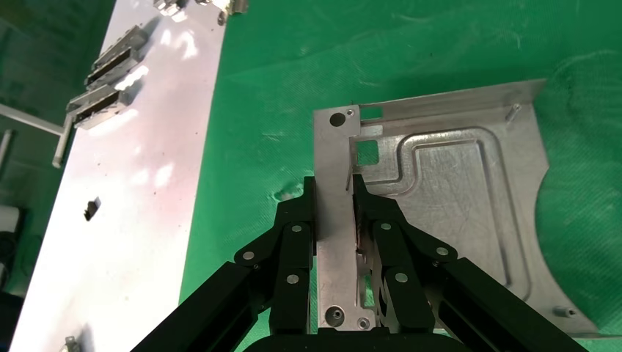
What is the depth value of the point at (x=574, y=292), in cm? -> approximately 14.0 centimetres
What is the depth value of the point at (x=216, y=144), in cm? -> approximately 26.4 centimetres
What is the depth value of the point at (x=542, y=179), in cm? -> approximately 15.7 centimetres
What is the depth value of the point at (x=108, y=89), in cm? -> approximately 57.5 centimetres
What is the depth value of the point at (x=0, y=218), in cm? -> approximately 193.1 centimetres
